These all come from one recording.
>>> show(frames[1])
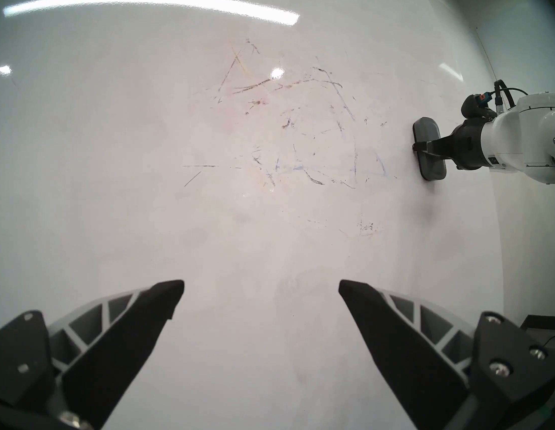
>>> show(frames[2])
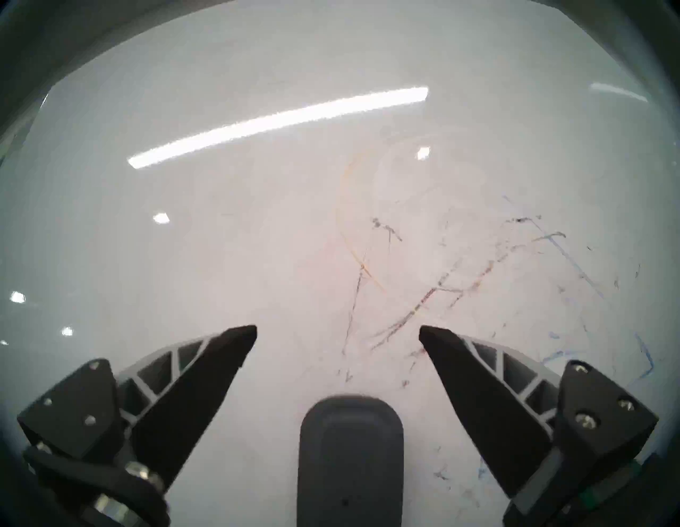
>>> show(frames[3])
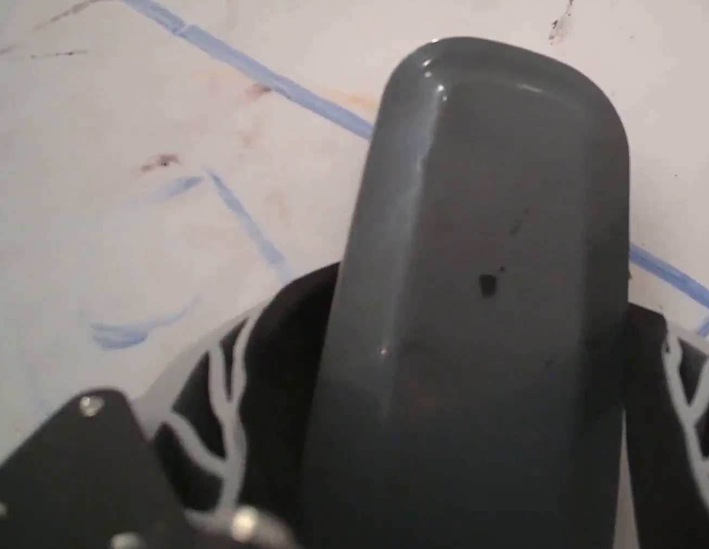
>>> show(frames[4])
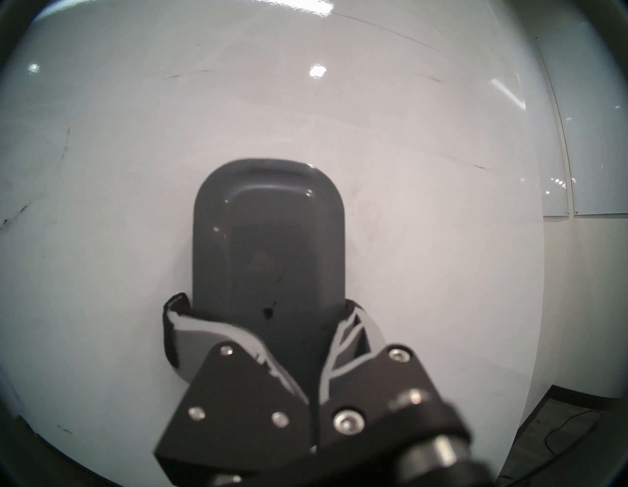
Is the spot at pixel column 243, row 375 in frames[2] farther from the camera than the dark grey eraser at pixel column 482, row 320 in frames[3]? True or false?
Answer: true
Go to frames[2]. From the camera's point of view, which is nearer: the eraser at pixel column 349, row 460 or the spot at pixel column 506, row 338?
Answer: the eraser at pixel column 349, row 460
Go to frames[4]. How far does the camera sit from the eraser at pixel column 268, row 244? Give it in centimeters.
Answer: 9.5cm
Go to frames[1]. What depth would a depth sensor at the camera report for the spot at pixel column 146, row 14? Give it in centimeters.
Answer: 26.3cm
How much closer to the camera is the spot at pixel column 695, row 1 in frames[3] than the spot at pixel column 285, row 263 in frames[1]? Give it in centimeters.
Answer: 16.2cm
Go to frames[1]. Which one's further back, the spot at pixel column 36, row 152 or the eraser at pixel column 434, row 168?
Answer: the eraser at pixel column 434, row 168
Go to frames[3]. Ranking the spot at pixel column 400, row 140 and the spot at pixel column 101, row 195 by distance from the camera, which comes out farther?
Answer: the spot at pixel column 101, row 195
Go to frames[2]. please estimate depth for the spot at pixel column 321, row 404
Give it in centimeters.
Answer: 14.2cm
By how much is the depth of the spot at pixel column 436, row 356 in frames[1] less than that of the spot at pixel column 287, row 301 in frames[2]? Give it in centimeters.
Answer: 12.1cm
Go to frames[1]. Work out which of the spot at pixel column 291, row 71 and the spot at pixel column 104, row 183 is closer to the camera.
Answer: the spot at pixel column 104, row 183
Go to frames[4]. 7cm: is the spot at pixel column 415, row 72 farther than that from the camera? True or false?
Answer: true
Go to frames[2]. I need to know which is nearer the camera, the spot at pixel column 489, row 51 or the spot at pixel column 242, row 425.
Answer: the spot at pixel column 242, row 425
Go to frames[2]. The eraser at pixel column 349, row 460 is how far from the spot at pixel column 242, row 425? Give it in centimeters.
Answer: 7.3cm
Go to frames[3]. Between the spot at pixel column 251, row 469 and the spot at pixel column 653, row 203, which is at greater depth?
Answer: the spot at pixel column 653, row 203
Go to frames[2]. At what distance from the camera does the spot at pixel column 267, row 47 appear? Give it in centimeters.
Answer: 28.3cm
